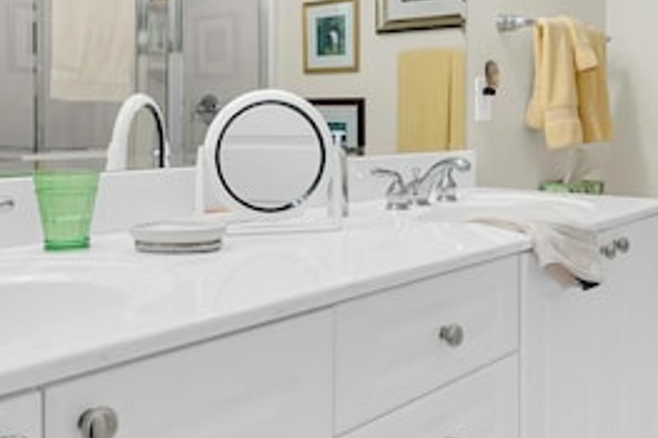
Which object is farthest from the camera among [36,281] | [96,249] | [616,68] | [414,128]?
[616,68]

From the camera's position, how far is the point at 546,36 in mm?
2178

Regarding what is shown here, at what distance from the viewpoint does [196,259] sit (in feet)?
3.75

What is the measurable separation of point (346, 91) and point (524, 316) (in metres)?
0.74

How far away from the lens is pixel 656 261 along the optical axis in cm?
170

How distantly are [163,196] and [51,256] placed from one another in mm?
306

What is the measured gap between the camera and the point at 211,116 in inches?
59.2

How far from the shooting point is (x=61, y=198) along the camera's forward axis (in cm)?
119

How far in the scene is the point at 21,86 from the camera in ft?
4.13

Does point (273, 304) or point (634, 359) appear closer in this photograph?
point (273, 304)

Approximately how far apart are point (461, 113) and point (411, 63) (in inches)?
9.6

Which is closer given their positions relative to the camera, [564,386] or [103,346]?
[103,346]

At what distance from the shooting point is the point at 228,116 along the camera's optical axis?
148cm

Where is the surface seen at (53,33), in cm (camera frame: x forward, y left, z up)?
(130, 46, 31)

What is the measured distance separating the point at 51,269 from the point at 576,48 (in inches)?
66.2

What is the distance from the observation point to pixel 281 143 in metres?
1.57

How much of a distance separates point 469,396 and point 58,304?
579mm

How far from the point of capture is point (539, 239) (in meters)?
1.26

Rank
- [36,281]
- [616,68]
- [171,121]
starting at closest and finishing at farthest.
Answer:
[36,281] < [171,121] < [616,68]

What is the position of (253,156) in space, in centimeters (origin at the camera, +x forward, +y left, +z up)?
(153, 14, 13)

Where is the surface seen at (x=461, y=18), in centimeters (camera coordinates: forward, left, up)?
(202, -36, 54)

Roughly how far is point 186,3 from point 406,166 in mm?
731

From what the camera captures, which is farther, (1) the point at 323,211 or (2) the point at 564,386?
(1) the point at 323,211
